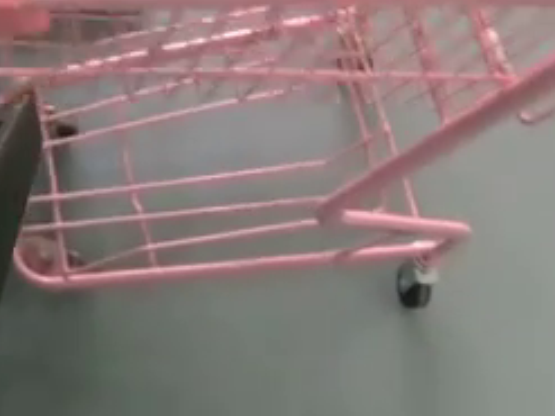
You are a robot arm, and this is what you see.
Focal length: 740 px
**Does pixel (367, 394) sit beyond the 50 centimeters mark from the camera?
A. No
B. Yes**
B

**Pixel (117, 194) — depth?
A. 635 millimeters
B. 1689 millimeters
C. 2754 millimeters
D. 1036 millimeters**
D

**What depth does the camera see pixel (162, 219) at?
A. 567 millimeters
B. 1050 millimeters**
B

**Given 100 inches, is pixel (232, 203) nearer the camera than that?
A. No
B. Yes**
B

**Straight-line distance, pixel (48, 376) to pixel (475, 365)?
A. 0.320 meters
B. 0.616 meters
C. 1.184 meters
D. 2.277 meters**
B

